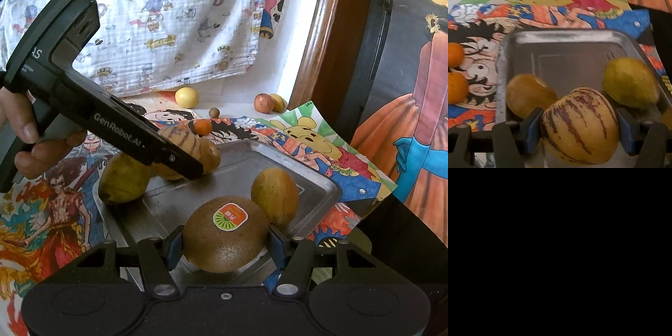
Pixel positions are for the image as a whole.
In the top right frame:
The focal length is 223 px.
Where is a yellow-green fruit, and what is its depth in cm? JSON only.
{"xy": [630, 83], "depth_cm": 22.8}
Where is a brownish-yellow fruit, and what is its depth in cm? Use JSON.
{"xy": [529, 96], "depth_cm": 19.8}
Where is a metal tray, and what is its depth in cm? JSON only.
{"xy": [565, 45], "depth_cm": 33.4}
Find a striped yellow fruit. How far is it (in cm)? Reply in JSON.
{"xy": [580, 125], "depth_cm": 12.2}
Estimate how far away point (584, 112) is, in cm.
12.5
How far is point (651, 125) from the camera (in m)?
0.105
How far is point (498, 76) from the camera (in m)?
0.247
